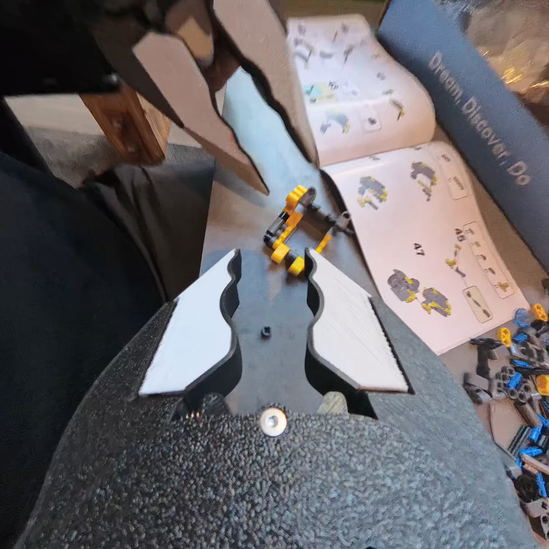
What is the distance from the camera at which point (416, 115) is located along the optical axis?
220 mm

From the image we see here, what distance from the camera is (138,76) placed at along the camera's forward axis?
0.411ft

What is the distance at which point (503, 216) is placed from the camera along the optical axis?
22.4 centimetres

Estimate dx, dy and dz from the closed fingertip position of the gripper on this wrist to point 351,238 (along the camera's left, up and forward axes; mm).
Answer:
(-66, 17, 44)

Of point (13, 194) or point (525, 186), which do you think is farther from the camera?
point (525, 186)

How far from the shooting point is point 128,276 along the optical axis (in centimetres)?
19.5

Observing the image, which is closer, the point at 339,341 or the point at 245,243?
the point at 339,341

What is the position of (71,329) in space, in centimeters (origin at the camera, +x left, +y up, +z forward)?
(12.5, -3.4, 14.2)

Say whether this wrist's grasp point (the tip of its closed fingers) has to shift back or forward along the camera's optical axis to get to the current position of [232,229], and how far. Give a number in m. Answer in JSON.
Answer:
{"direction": "forward", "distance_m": 0.032}

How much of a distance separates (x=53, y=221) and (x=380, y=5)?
43.0 cm

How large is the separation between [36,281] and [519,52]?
0.394 meters

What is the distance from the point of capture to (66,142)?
0.929 metres

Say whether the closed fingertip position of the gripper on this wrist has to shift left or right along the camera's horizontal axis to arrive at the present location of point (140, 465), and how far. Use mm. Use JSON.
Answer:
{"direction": "left", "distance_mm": 26}

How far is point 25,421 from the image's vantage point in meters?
0.116

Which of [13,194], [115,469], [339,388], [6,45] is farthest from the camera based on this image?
[6,45]

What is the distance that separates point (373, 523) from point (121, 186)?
0.325 m

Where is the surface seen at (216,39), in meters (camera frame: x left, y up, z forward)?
(0.038, 0.155, 0.152)

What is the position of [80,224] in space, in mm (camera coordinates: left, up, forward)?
(146, 37, 173)

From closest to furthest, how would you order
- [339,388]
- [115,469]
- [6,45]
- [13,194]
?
[115,469], [339,388], [13,194], [6,45]

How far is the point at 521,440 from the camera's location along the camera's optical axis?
0.167 m

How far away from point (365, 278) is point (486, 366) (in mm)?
111

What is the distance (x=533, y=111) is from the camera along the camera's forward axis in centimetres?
19.3

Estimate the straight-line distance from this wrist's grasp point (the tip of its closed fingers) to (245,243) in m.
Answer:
0.039

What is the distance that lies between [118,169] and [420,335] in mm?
361

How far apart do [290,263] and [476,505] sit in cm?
15.1

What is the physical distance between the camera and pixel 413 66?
24.3cm

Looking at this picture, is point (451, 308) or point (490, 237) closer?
point (451, 308)
